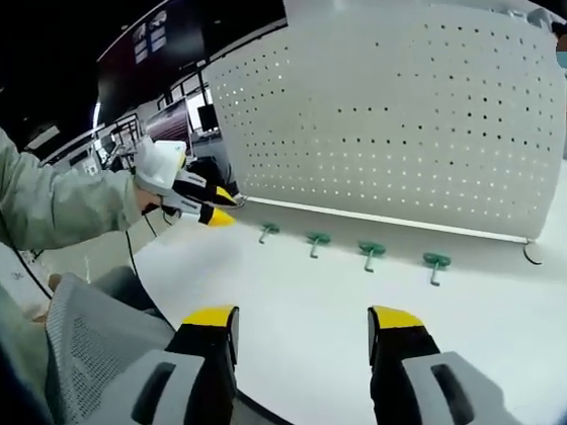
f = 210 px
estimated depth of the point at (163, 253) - 0.442 m
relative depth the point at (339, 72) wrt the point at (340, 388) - 0.113 m
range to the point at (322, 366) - 0.182 m
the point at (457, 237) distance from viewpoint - 0.273 m
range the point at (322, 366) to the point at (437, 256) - 0.211 m
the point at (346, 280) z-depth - 0.277 m
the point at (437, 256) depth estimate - 0.239 m
